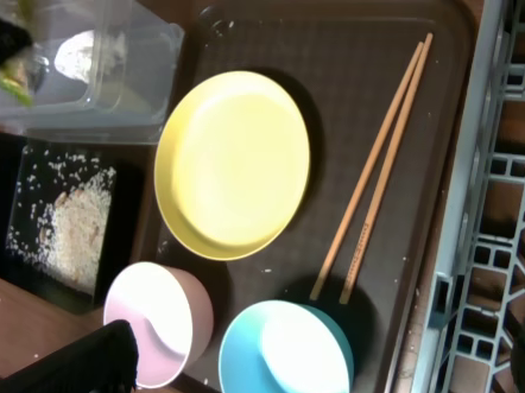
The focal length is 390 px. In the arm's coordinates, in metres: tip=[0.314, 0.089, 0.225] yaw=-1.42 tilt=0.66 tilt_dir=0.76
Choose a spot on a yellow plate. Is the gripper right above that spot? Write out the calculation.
Yellow plate: pixel (233, 147)
Going straight down, the gripper lands at: (439, 282)
Error right in the picture ≈ -0.198 m
Error up in the picture ≈ 0.128 m
Picture right, in the arm's axes = (cos(yaw), sin(yaw)) = (cos(-1.42), sin(-1.42)) = (0.150, -0.989)
Picture up, in the arm's axes = (-sin(yaw), cos(yaw)) = (0.989, 0.150)
Move = error right · picture right + error up · picture up = -0.198 · (0.150, -0.989) + 0.128 · (0.989, 0.150) = (0.097, 0.215) m
Goal = tip + move = (0.314, 0.089) + (0.097, 0.215) = (0.411, 0.304) m
Length of the move = √(0.097² + 0.215²) = 0.236 m
Lined up (within 0.02 m)? 0.236 ≥ 0.02, so no
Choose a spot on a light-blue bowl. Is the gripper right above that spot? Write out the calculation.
Light-blue bowl: pixel (286, 356)
Going straight down, the gripper lands at: (439, 282)
Error right in the picture ≈ -0.135 m
Error up in the picture ≈ -0.072 m
Picture right, in the arm's axes = (cos(yaw), sin(yaw)) = (cos(-1.42), sin(-1.42)) = (0.150, -0.989)
Picture up, in the arm's axes = (-sin(yaw), cos(yaw)) = (0.989, 0.150)
Move = error right · picture right + error up · picture up = -0.135 · (0.150, -0.989) + (-0.072) · (0.989, 0.150) = (-0.091, 0.123) m
Goal = tip + move = (0.314, 0.089) + (-0.091, 0.123) = (0.223, 0.212) m
Length of the move = √((-0.091)² + 0.123²) = 0.153 m
Lined up (within 0.02 m)? 0.153 ≥ 0.02, so no
